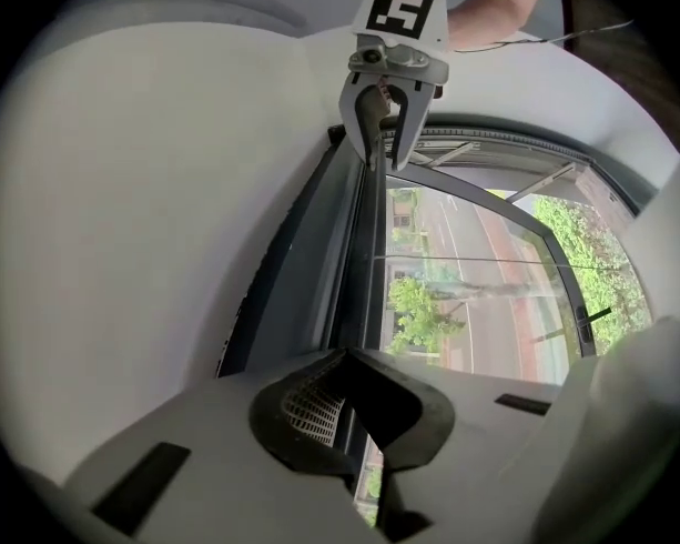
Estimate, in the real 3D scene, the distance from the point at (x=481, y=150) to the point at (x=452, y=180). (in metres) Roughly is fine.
Close to 0.12 m.
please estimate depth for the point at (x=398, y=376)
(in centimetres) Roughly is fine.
Its depth is about 7 cm.
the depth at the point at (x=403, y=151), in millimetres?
145 mm, roughly.
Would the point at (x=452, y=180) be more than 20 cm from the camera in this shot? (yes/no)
yes
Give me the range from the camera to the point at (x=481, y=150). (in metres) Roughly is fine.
It's about 0.29 m away.
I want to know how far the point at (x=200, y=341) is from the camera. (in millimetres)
84 mm.
